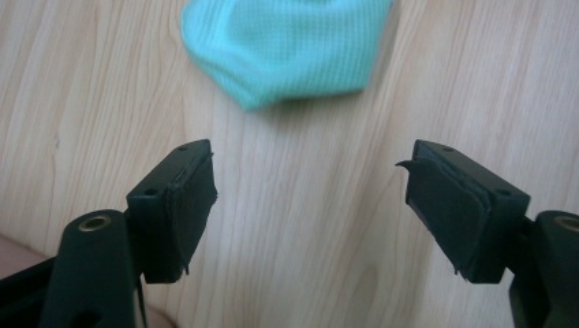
Question: What's the z-distance of the spot at <322, 93> from the camera? Answer in a sentence.
Answer: The spot at <322, 93> lies at roughly 15.4 cm from the camera.

Question: What's the z-distance of the cloth located at <287, 47> from the camera? Answer in a sentence.
Answer: The cloth located at <287, 47> lies at roughly 15.4 cm from the camera.

Question: What's the z-distance of the spot at <395, 310> from the camera? Answer in a sentence.
Answer: The spot at <395, 310> lies at roughly 13.9 cm from the camera.

Question: What's the z-distance of the spot at <507, 79> from the camera? Answer in a sentence.
Answer: The spot at <507, 79> lies at roughly 13.4 cm from the camera.

Question: What's the z-distance of the spot at <168, 129> from the camera? Answer in a sentence.
Answer: The spot at <168, 129> lies at roughly 18.3 cm from the camera.

